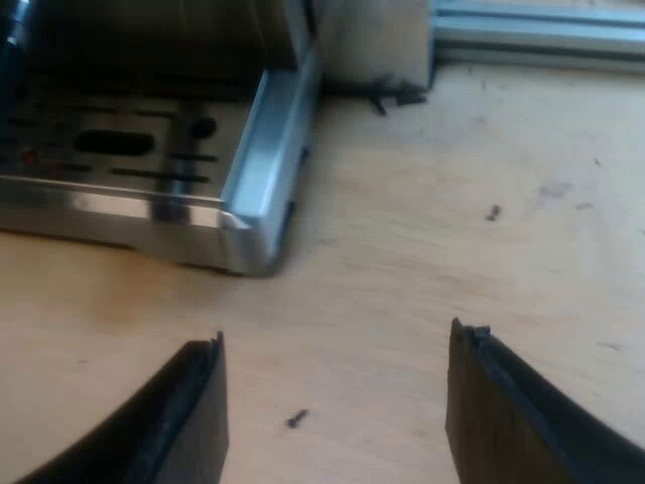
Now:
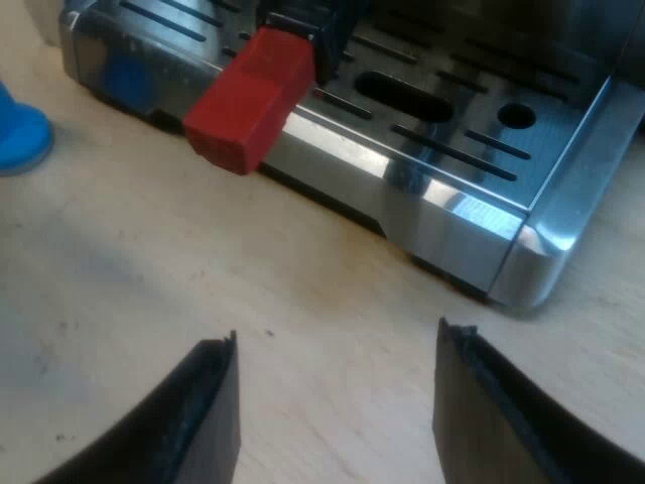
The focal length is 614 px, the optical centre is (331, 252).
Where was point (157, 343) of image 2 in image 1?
out of view
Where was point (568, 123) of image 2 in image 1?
[241, 119]
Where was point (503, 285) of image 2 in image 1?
[235, 259]
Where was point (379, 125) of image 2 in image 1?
[100, 173]
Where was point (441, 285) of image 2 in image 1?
[205, 272]
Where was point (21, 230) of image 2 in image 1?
out of view
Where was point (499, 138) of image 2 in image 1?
[193, 151]
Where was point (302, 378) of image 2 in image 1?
[115, 386]
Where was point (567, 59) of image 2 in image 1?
[231, 67]
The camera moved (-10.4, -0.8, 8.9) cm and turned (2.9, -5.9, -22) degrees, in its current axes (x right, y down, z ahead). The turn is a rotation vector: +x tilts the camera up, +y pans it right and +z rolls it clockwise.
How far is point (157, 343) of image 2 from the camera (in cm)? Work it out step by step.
Match in image 1: out of view, so can't triangulate
Depth ≈ 30.9 cm
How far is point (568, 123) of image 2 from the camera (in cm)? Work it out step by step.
Match in image 1: (241, 119)
Lens distortion: small
Without the rotation = (241, 119) rotated by (-2.9, 5.9, 22) degrees = (353, 139)
Shift in x = 353 - 568 = -215 px
Pixels from centre = 353 - 331 = 22 px
Depth = (focal length * move right - pixels from centre * move ahead) / shift = (614 * (-10.4) - 22 * 8.9) / (-215) = (-6385.6 - 195.8) / (-215) = -6581.4 / (-215) = 30.6 cm
